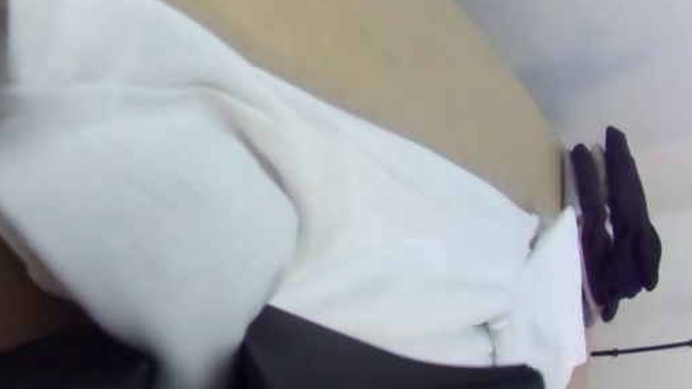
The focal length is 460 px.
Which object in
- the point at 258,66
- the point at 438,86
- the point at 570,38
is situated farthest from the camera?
the point at 570,38

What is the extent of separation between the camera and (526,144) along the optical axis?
23.04 inches

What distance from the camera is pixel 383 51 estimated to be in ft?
1.046

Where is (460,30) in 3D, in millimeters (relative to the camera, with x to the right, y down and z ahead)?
(132, -171, 471)

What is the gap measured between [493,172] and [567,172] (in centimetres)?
38.0

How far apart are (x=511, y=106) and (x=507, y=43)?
0.241m

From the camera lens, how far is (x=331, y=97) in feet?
0.842

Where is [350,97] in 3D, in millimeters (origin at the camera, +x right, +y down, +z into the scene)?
(4, -57, 272)

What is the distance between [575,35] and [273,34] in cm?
68.7

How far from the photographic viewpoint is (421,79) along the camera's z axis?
356 millimetres

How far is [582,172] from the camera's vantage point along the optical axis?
711mm

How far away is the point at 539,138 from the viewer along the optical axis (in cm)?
66.3

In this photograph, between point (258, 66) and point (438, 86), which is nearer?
point (258, 66)

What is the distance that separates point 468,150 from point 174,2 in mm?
294

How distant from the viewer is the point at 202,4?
19.5cm

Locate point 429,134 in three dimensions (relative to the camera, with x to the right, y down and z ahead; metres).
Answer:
(0.064, -0.044, 0.347)

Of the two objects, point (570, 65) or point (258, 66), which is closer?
point (258, 66)

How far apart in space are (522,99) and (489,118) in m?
0.186

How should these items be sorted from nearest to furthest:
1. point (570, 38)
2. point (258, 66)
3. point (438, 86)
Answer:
point (258, 66) → point (438, 86) → point (570, 38)

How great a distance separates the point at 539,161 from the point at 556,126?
1.551 feet

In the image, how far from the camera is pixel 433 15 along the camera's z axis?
1.366 ft

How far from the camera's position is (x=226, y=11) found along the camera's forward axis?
0.206 meters
